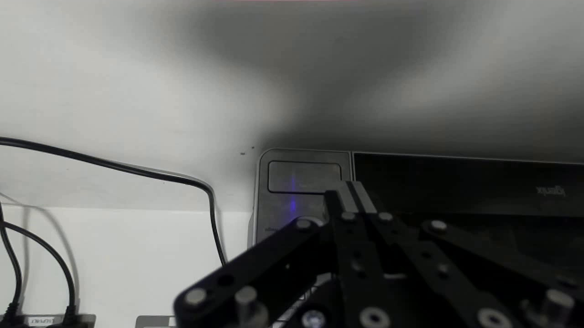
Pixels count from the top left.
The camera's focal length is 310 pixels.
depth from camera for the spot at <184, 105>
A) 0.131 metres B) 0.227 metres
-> B
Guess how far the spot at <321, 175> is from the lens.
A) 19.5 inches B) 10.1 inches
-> B
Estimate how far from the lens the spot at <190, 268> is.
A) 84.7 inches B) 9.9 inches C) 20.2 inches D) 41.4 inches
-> C
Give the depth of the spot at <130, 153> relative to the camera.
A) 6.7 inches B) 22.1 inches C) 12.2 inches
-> C
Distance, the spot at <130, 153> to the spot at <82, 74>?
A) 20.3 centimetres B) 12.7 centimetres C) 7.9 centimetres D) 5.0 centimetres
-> B
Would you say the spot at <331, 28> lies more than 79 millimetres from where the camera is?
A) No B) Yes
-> B
